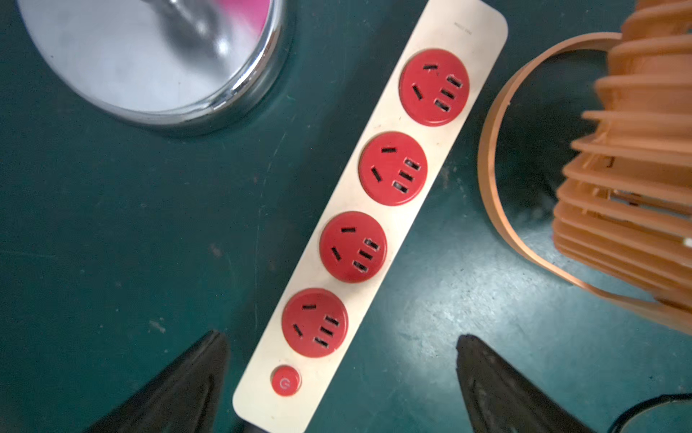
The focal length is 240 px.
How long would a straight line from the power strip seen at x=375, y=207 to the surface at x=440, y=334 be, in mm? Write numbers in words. Ninety-nine millimetres.
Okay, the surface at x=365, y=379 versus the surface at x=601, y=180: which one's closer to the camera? The surface at x=601, y=180.
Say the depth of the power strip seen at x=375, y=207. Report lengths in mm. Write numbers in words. One hundred thirty millimetres.
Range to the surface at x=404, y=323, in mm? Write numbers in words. One hundred sixty-three millimetres.
